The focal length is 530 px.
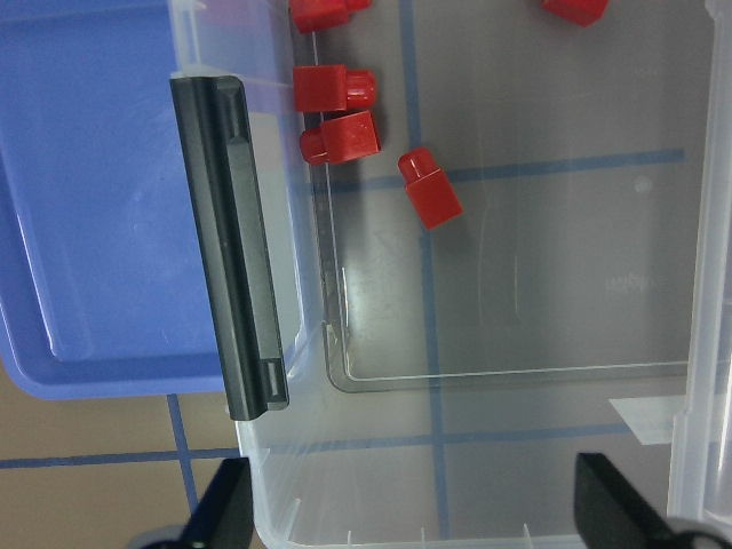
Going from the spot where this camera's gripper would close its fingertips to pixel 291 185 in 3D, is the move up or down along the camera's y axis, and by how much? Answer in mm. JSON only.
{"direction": "up", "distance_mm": 122}

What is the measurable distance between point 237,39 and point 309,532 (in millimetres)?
301

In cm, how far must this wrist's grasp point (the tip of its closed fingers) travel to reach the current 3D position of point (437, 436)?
34.2

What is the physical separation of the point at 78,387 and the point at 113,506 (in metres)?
0.146

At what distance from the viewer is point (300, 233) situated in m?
0.404

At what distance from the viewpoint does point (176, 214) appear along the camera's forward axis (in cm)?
44.4

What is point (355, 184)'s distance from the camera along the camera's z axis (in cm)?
43.2

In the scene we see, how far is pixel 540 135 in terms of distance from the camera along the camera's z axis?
0.415 m

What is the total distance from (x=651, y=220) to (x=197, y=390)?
15.89 inches

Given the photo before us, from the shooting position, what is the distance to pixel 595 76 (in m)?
0.402

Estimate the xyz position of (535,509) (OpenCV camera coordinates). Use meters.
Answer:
(0.158, 0.221, 0.502)

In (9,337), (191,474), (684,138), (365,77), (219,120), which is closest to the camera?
(219,120)

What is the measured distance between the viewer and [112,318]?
1.540 ft

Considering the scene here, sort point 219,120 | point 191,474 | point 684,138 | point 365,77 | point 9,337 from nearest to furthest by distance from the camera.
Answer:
point 219,120
point 365,77
point 684,138
point 9,337
point 191,474

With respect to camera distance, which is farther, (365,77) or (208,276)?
(365,77)

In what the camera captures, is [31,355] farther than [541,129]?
Yes

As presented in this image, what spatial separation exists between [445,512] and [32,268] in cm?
43.6

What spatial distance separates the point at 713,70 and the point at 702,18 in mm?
38

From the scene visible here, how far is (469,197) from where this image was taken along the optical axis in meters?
0.430

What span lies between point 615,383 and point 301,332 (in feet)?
0.924

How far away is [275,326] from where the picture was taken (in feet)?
0.938

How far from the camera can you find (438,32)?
39.9 cm

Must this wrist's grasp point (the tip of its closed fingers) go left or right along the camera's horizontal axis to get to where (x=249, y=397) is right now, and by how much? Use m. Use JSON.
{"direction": "left", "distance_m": 0.077}

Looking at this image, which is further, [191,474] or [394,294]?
[191,474]

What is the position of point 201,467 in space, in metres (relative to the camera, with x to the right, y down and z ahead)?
(-0.160, 0.182, 0.507)

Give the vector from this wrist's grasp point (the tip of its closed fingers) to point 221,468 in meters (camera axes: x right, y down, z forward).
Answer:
(-0.051, -0.007, -0.022)

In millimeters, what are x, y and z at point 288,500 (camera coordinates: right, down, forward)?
(-52, 144, 342)
